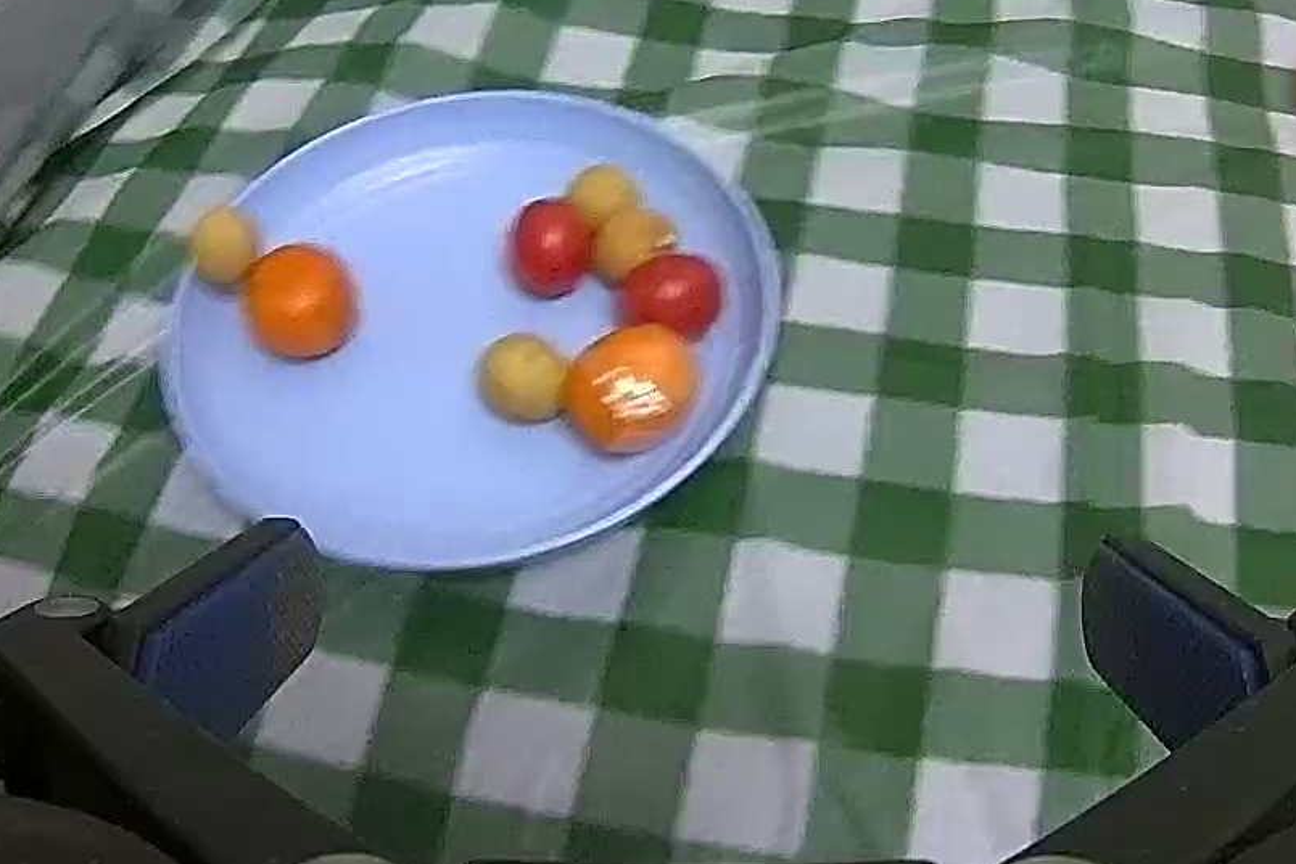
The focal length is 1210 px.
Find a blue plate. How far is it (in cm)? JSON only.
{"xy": [377, 443], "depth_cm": 36.4}
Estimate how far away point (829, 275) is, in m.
0.41
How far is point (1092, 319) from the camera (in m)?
0.39
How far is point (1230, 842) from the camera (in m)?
0.06
